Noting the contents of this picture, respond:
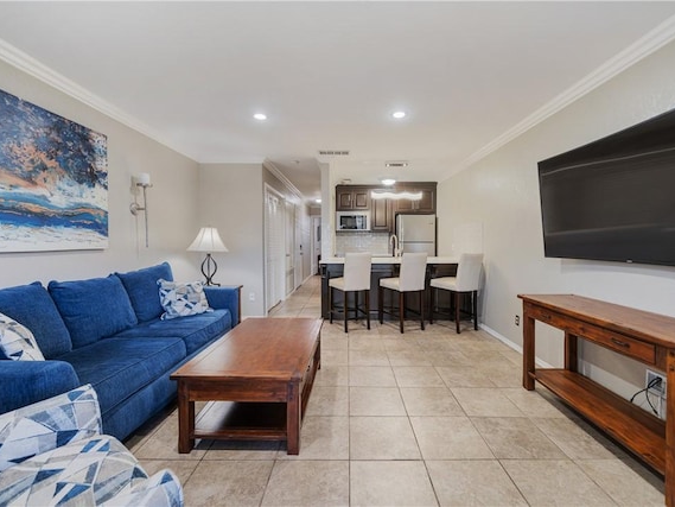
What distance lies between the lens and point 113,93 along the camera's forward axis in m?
2.63

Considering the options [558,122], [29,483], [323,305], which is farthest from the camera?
[323,305]

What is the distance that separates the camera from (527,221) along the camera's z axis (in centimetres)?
316

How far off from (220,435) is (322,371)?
1.25 m

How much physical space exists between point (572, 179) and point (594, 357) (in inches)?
51.8

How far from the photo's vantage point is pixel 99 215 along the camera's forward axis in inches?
108

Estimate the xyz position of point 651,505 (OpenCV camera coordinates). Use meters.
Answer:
(1.40, 1.12, 1.43)

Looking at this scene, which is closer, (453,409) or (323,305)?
(453,409)

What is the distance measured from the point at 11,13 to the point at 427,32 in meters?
2.26

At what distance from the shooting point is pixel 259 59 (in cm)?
213

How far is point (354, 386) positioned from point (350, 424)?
0.55 m

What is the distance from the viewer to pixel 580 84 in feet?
7.84

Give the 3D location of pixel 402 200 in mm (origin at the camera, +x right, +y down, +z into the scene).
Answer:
(1281, -1047, 6287)

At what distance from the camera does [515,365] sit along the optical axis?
303cm

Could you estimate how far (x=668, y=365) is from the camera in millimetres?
1375

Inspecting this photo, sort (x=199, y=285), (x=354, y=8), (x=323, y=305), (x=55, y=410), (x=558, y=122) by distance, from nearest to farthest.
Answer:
(x=55, y=410), (x=354, y=8), (x=558, y=122), (x=199, y=285), (x=323, y=305)

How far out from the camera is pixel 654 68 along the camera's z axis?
1904 millimetres

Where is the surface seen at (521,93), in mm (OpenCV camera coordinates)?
(1478, -1287, 2573)

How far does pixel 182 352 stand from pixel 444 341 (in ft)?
9.18

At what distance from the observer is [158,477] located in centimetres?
101

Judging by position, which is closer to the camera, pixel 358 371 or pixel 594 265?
pixel 594 265

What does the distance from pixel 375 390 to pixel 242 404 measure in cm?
102

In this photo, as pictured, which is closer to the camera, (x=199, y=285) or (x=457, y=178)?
(x=199, y=285)
